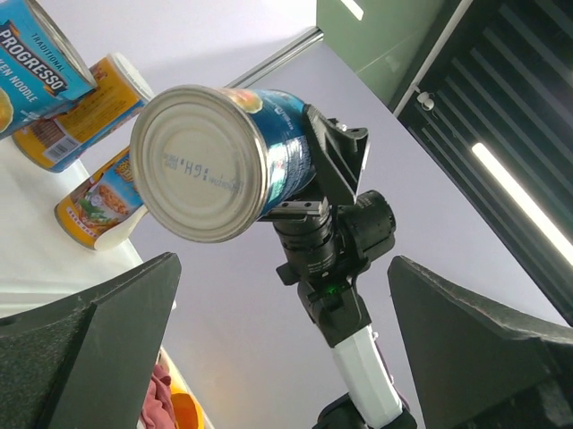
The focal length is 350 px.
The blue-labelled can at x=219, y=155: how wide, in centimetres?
about 7.8 centimetres

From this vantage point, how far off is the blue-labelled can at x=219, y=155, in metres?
about 0.176 metres

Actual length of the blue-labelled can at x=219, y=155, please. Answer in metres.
about 0.111 metres

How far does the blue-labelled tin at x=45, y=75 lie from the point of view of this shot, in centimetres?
about 28.6 centimetres

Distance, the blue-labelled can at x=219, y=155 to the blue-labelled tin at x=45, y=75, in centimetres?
about 21.9 centimetres

